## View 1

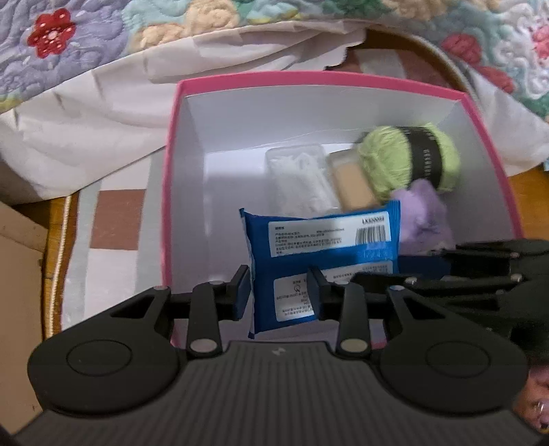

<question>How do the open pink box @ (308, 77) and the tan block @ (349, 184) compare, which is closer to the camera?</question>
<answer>the open pink box</answer>
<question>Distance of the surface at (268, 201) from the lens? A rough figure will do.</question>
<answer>25 centimeters</answer>
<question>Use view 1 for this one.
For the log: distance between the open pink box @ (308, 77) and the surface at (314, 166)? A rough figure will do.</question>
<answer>9 centimeters</answer>
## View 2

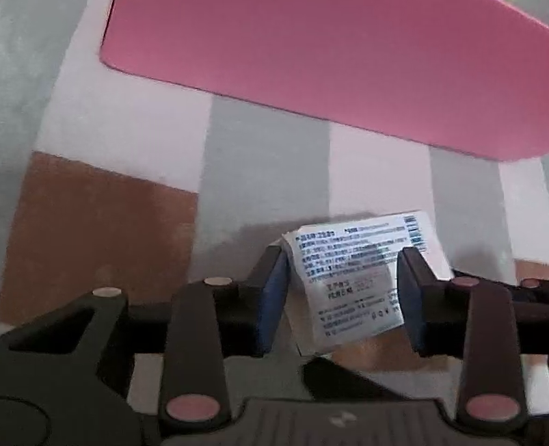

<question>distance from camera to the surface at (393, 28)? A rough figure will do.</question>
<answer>18 centimeters</answer>
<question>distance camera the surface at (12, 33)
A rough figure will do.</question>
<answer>19 centimeters</answer>
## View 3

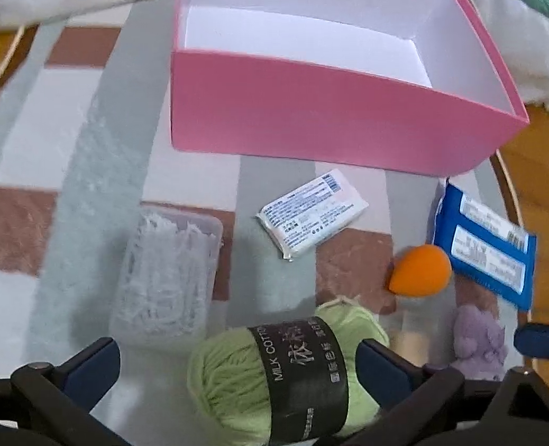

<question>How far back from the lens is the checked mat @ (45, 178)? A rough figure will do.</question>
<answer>26 centimeters</answer>
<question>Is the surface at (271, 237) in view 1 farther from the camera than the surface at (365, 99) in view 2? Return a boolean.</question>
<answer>false</answer>
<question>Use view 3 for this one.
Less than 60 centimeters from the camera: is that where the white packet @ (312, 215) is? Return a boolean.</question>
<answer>true</answer>
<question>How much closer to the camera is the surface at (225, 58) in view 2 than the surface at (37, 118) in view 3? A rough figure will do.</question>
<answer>8 centimeters</answer>
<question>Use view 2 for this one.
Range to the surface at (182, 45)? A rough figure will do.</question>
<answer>19 centimeters</answer>
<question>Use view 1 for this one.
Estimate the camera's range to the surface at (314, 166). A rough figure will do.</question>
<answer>24 centimeters</answer>
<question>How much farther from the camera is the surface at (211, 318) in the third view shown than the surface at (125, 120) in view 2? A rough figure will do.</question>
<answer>5 centimeters</answer>
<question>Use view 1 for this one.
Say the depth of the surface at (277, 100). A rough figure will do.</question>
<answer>20 centimeters</answer>
